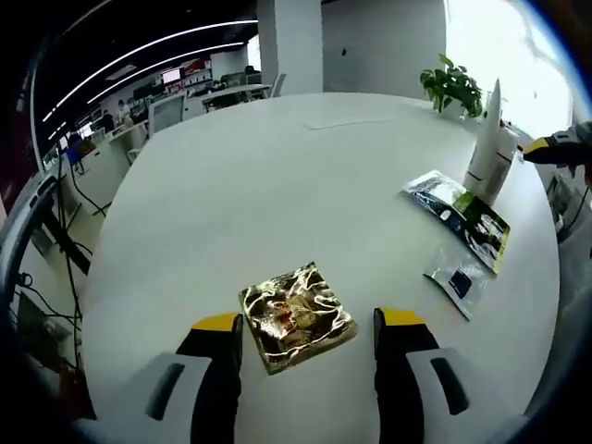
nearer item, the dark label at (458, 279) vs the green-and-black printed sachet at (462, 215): The dark label.
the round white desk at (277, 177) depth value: 24.7 cm.
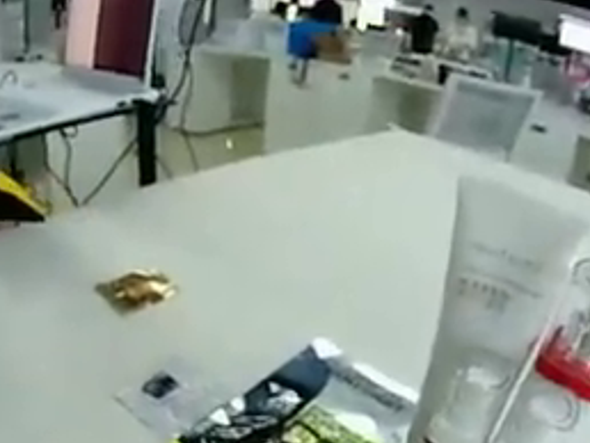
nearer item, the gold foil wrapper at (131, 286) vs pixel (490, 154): The gold foil wrapper at (131, 286).
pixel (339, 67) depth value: 269.5 cm.
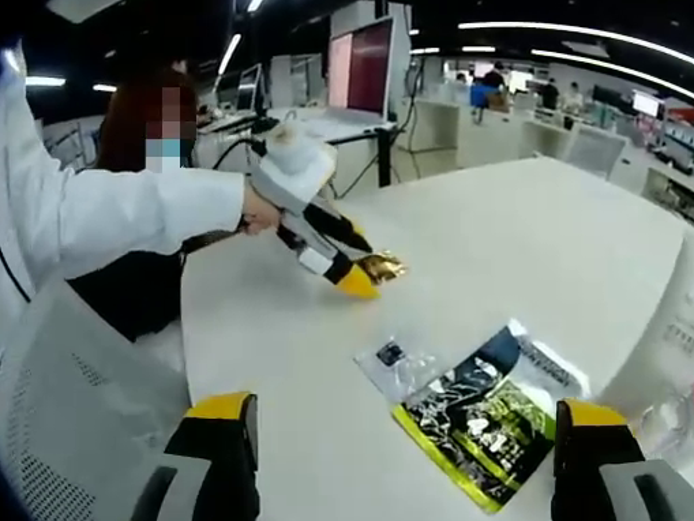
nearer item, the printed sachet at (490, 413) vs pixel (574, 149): The printed sachet at (490, 413).
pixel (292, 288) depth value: 35.7 cm.
